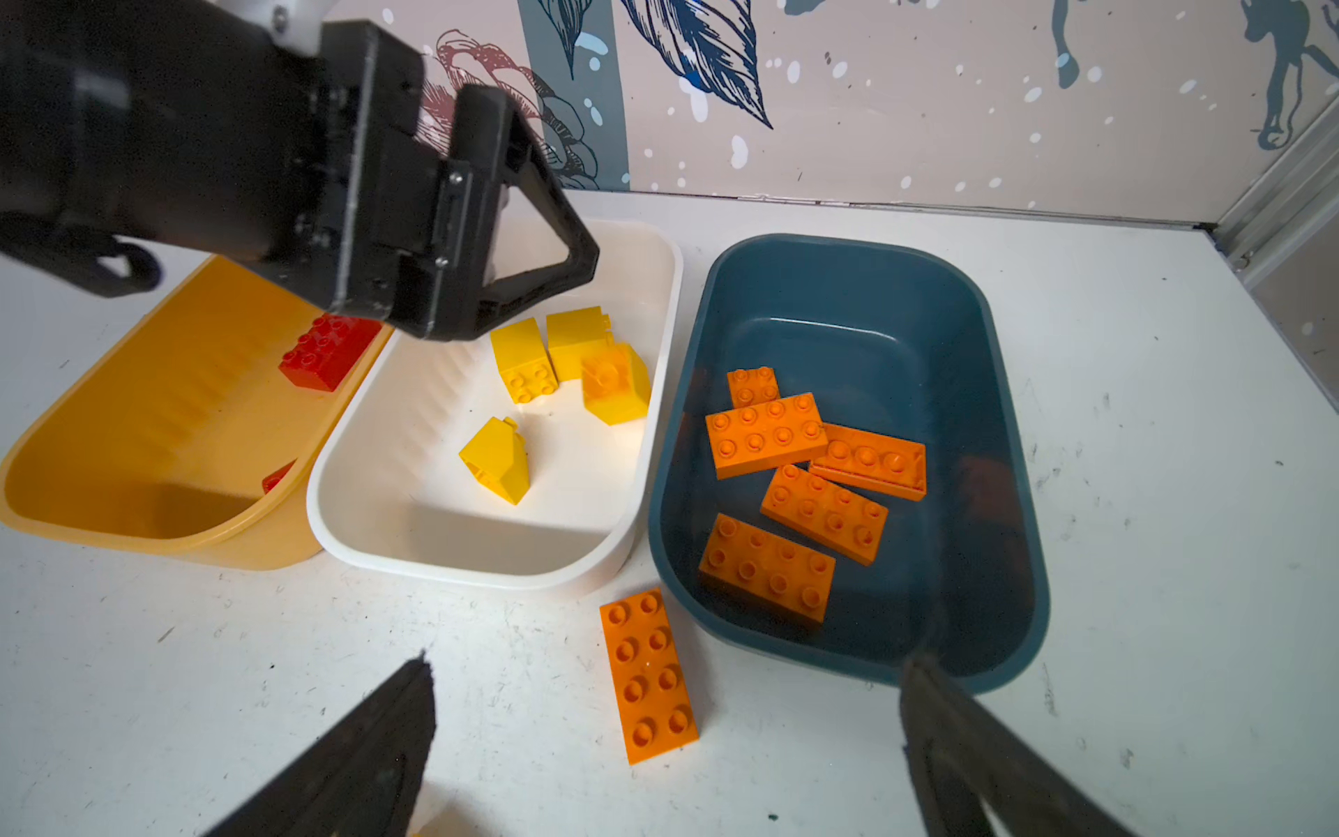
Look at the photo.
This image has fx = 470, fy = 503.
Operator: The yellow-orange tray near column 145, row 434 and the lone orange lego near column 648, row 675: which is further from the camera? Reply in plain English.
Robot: Looks like the yellow-orange tray.
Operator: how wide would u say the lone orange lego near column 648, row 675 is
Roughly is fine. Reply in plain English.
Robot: Around 31 mm, I'd say.
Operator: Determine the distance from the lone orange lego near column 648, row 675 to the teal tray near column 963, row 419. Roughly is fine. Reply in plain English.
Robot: Just about 213 mm.
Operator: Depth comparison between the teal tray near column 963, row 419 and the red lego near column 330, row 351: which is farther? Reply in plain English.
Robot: The red lego, by depth.
